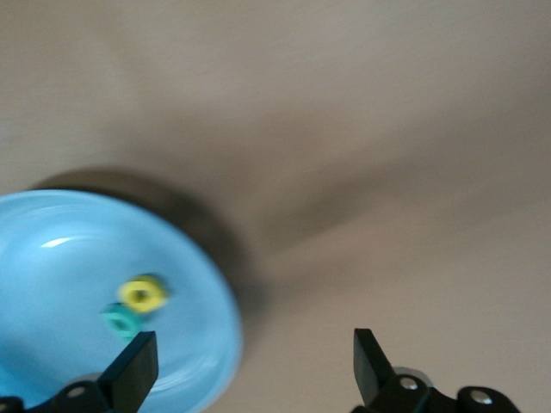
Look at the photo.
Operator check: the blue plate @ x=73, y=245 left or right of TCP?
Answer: I'm going with left.
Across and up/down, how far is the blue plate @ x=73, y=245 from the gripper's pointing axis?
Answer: Go 4.8 inches left and 1.4 inches up.
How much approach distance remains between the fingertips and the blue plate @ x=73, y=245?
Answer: 2.1 inches.
